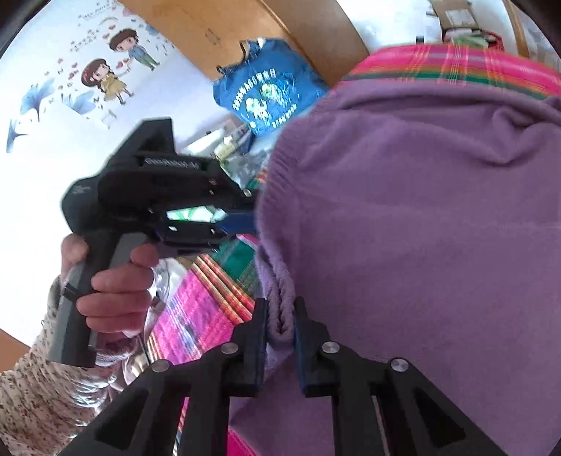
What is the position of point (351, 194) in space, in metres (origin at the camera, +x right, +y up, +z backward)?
(0.055, 0.027, -0.169)

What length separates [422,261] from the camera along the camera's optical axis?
0.382ft

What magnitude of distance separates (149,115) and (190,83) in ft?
1.167

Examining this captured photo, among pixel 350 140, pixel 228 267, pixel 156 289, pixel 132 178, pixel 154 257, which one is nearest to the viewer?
pixel 132 178

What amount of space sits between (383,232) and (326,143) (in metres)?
0.101

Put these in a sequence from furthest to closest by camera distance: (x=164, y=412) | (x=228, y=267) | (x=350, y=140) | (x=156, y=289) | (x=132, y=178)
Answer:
(x=156, y=289), (x=228, y=267), (x=350, y=140), (x=132, y=178), (x=164, y=412)

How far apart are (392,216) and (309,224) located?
63mm

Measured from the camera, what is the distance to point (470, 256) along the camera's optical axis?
0.324 feet

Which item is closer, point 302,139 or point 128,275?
point 128,275

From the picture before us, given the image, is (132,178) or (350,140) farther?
(350,140)

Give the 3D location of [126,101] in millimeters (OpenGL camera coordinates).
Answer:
(-959, 820, -1006)

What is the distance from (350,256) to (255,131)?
2.117 ft

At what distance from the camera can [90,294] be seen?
10.6 centimetres

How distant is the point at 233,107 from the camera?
0.616 meters

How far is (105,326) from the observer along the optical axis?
0.357 feet

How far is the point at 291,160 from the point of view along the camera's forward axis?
198mm

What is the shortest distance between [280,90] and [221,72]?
0.218 m

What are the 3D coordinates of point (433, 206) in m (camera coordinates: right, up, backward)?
(0.104, 0.016, -0.129)

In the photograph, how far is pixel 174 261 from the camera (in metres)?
0.948

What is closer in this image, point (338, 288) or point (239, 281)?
point (338, 288)

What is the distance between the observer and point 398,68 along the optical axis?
261mm

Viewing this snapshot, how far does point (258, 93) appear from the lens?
57.4cm

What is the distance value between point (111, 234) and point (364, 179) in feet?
0.646
